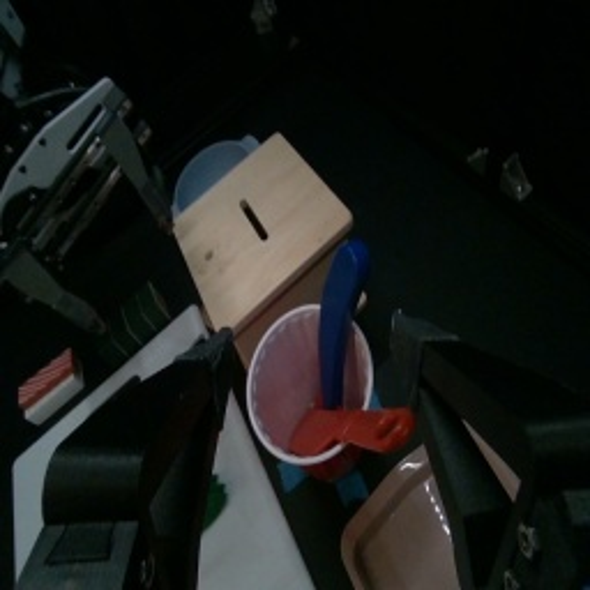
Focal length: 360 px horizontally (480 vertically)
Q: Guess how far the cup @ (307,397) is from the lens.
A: 31.8cm
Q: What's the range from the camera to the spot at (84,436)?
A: 7.7cm
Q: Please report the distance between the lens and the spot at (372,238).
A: 45.6cm
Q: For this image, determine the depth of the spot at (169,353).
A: 47.0cm
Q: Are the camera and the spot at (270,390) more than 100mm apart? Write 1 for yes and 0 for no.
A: 1
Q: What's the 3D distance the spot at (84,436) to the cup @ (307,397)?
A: 25.2cm
